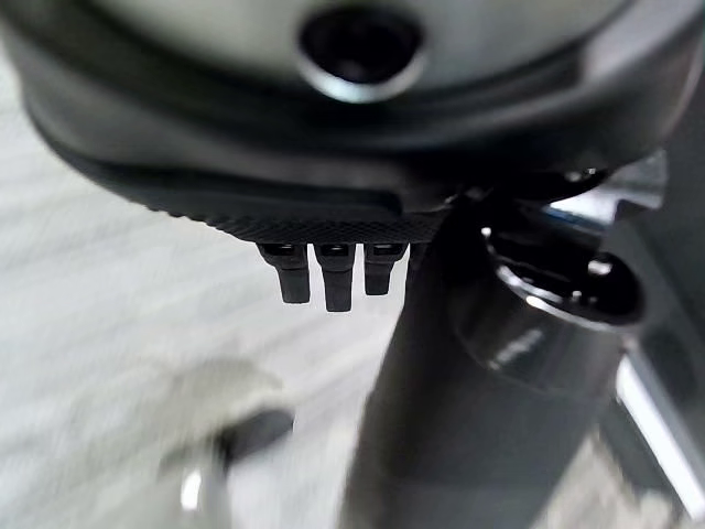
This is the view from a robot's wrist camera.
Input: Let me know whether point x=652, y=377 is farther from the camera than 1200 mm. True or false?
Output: False.
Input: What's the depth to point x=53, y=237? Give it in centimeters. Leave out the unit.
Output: 54.0
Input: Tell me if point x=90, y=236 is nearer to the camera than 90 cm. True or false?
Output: True.
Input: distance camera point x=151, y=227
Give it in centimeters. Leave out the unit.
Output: 59.2
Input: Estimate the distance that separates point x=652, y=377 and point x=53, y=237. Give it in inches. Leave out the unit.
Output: 44.7
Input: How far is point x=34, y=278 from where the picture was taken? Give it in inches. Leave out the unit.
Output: 20.3
